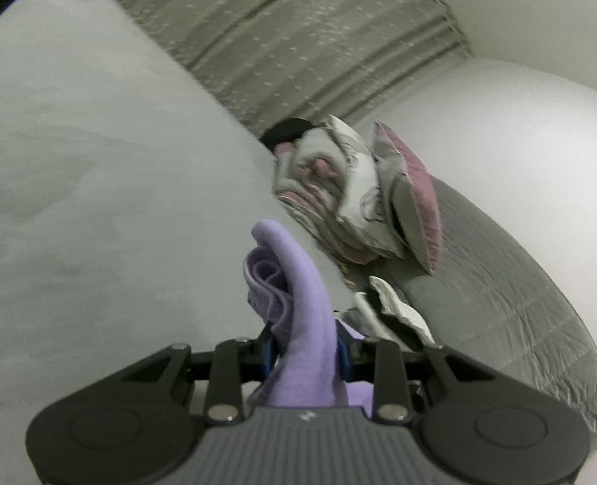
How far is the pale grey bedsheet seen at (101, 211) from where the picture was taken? approximately 28.1 centimeters
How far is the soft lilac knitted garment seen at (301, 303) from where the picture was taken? approximately 12.0 centimeters
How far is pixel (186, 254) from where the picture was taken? approximately 38.1 centimeters
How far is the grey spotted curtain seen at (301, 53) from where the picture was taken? approximately 203.6 centimeters
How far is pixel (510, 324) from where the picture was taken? approximately 73.5 centimeters
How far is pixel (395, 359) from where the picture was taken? approximately 8.6 centimeters
